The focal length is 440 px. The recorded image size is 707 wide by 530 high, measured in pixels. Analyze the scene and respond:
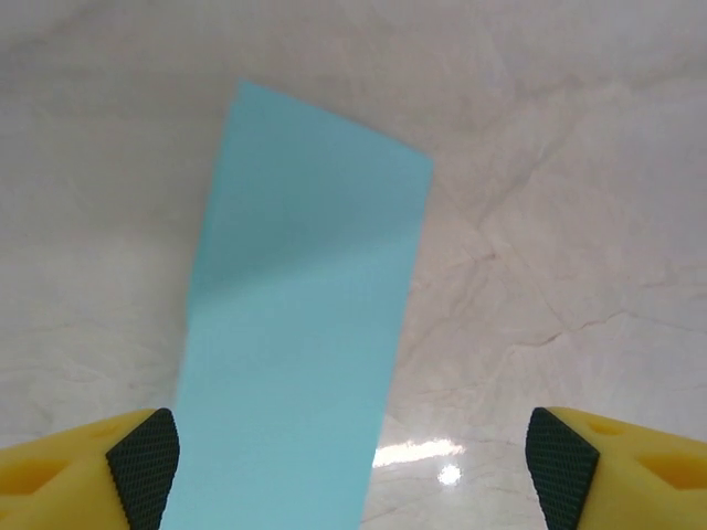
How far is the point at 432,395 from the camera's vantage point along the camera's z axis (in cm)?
20.8

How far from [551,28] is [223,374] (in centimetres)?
22.8

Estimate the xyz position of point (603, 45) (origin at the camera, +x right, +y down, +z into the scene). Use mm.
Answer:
(131, -113, 219)

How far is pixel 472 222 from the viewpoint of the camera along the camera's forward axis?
208 millimetres

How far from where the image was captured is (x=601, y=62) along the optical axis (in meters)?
0.219

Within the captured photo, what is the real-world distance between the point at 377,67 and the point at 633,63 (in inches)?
5.49

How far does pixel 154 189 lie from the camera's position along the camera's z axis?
0.583 feet

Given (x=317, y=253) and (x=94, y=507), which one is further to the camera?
(x=317, y=253)

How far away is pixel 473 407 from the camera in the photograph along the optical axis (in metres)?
0.213

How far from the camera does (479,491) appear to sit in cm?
21.6

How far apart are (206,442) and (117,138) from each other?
0.435 ft

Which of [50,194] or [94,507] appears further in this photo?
[50,194]

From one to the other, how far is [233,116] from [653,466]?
17.8 cm

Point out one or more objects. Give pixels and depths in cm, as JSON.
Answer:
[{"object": "tabletop", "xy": [552, 221], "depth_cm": 21.8}, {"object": "folded turquoise paper sheet", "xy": [299, 343], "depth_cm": 19.4}]

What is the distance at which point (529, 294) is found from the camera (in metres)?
0.217

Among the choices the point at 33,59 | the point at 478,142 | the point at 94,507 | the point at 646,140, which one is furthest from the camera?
the point at 646,140

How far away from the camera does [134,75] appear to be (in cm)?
17.4

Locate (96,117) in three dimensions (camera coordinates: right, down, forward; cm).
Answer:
(-10.0, -6.0, 17.2)
